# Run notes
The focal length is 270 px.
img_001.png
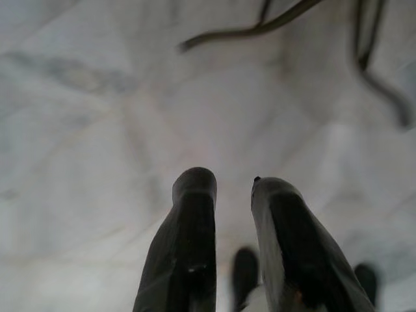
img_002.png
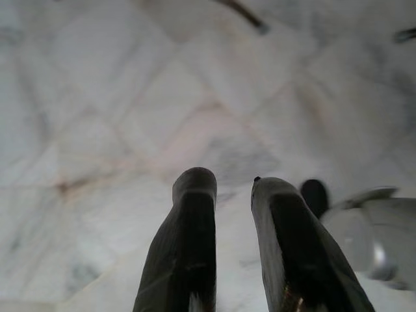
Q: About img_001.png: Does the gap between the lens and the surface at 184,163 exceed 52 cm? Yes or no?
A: Yes.
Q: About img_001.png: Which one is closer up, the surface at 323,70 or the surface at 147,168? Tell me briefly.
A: the surface at 147,168
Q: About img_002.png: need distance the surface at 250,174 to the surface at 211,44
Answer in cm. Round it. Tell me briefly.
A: I get 36 cm.
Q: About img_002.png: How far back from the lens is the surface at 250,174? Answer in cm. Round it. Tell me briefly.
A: I'd estimate 61 cm.
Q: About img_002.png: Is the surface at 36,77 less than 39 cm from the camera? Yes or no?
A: No.
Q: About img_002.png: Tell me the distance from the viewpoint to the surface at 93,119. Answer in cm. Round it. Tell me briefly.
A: 73 cm.
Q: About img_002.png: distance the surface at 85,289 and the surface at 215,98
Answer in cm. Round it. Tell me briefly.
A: The distance is about 58 cm.
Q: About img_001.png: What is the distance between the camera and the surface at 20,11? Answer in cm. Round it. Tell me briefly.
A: Its depth is about 76 cm.
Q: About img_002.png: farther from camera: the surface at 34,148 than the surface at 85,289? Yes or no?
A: Yes.
